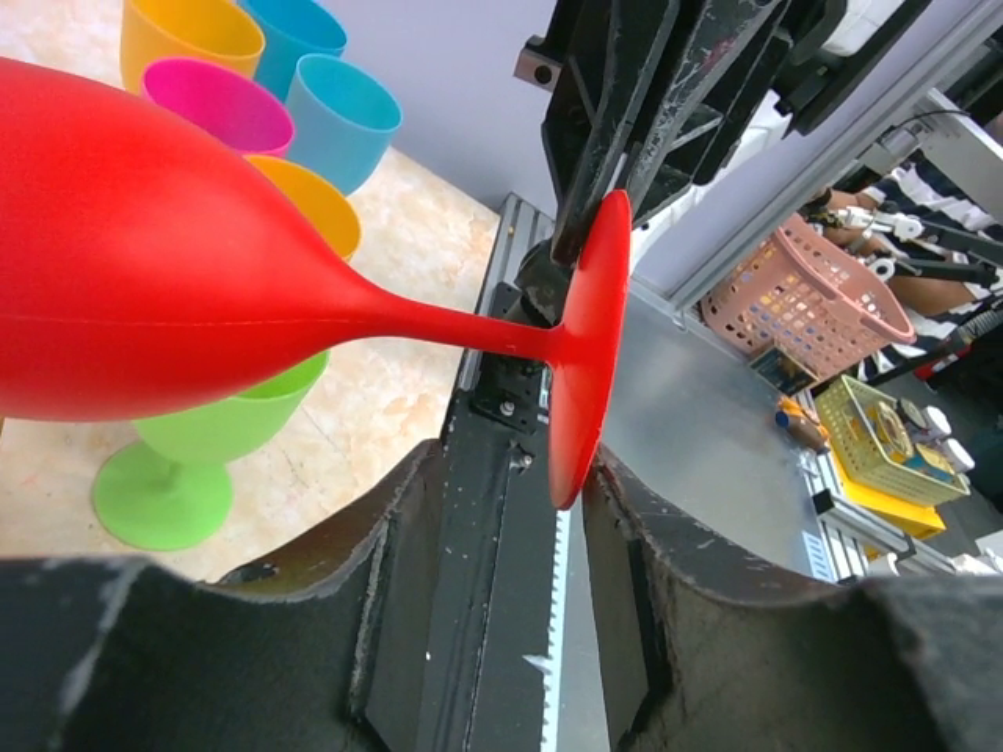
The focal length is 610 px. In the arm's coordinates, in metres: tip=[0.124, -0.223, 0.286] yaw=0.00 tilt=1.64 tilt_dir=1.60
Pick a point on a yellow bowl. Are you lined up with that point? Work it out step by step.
Yellow bowl: at (217, 32)
Spot straight below the gripper: (265, 728)
Error right in the picture ~ -0.178 m
Error up in the picture ~ 0.379 m
Picture right, in the arm's axes = (cos(yaw), sin(yaw)) = (cos(0.00), sin(0.00)) = (1.000, 0.000)
Picture up, in the arm's axes = (-sin(yaw), cos(yaw)) = (0.000, 1.000)
Move = error right * picture right + error up * picture up = -0.178 * (1.000, 0.000) + 0.379 * (0.000, 1.000) = (-0.178, 0.379) m
Goal = tip + move = (0.124, -0.223) + (-0.178, 0.379) = (-0.054, 0.156) m
Distance to move = sqrt((-0.178)**2 + 0.379**2) = 0.419 m
Lined up (within 0.02 m)? 0.419 >= 0.02, so no
